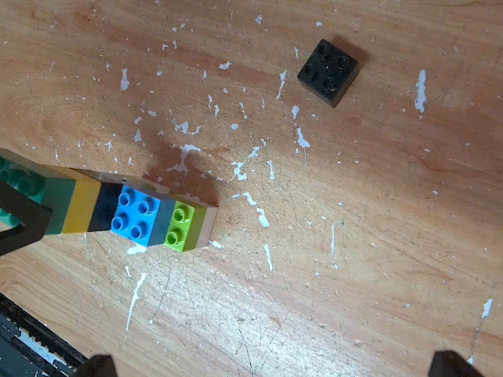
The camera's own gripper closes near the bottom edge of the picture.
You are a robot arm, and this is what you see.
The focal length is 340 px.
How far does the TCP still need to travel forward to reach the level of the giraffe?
Roughly 13.5 centimeters
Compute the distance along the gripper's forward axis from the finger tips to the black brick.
Roughly 18.4 centimeters
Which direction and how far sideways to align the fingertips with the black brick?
Right 3.7 centimeters
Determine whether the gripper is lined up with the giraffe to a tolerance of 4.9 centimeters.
No
